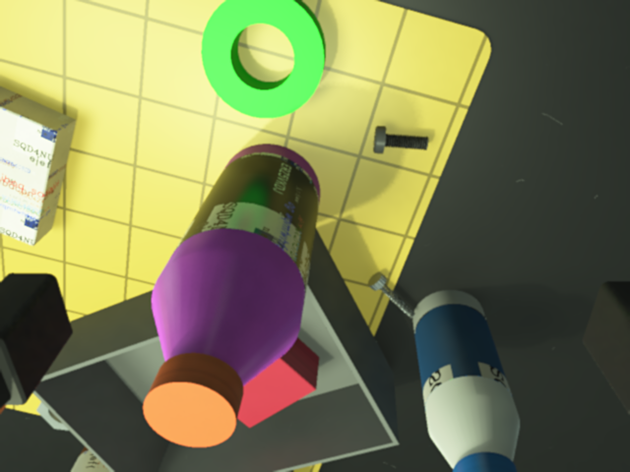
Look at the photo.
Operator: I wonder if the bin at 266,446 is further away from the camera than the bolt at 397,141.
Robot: Yes.
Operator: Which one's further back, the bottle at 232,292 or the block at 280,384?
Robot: The block.
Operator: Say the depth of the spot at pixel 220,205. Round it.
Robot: Around 9 in.
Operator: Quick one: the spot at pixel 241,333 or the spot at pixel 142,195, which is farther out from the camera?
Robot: The spot at pixel 142,195.
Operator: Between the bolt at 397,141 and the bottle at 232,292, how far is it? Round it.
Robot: Around 5 in.
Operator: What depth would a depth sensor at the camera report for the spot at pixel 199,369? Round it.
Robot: Around 6 in.
